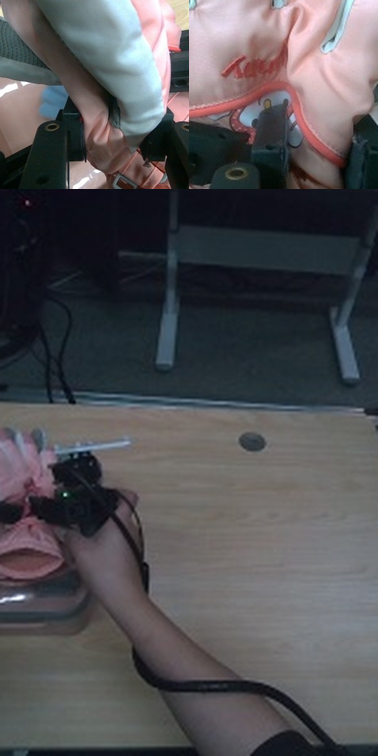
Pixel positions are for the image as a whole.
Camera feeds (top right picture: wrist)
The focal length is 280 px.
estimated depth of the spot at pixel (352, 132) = 9 centimetres.
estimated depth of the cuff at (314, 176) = 9 centimetres.
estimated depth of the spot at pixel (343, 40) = 8 centimetres.
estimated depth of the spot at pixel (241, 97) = 10 centimetres.
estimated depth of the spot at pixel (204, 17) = 9 centimetres.
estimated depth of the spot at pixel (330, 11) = 8 centimetres.
